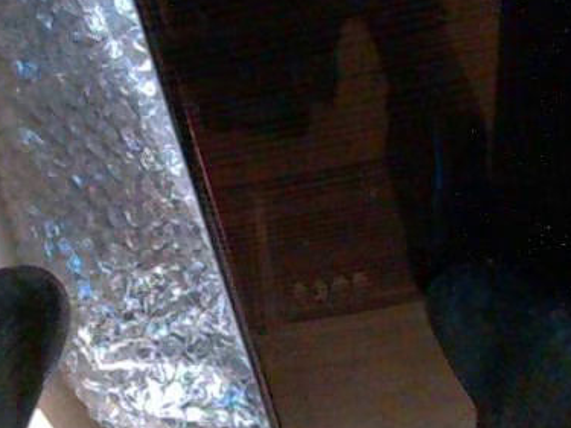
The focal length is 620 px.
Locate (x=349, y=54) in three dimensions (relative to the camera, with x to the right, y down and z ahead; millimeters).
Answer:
(8, -21, 83)

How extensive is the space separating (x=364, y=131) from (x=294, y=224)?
20mm

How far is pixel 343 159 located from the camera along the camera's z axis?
94 mm

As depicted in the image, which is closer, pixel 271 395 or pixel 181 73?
pixel 181 73

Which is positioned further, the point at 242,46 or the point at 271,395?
the point at 271,395

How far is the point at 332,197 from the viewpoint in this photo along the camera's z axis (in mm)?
98

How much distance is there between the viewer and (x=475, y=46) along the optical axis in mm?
84

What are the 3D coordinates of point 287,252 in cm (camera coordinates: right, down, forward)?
(0.0, 0.6, 10.5)

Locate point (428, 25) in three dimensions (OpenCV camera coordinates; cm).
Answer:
(1.9, -2.5, 8.3)

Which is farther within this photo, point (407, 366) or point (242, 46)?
point (407, 366)

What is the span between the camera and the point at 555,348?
0.075 meters

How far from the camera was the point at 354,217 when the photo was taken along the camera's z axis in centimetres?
10.0

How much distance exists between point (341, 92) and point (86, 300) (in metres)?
0.174

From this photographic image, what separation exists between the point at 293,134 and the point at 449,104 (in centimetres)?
2.2

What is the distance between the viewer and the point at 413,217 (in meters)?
0.100

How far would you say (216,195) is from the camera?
9.9 centimetres

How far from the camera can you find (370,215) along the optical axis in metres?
0.100

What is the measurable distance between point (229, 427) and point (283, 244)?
0.140m

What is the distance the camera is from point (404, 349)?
11.5 cm

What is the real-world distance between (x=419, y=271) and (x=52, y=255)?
0.173 metres

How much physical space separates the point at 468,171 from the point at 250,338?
0.169ft
